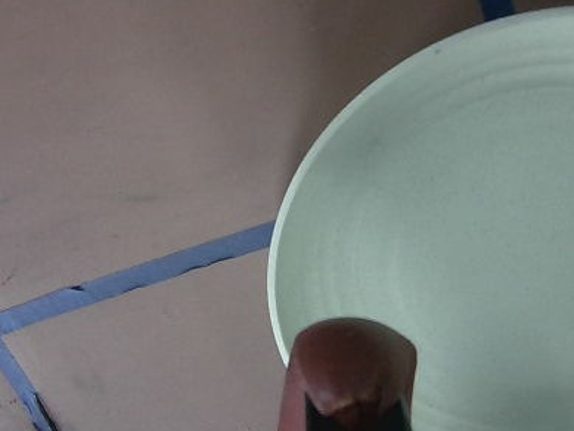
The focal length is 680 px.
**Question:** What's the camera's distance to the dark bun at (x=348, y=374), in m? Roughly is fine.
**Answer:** ~0.15 metres

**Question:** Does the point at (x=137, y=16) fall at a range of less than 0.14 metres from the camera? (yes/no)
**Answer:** no

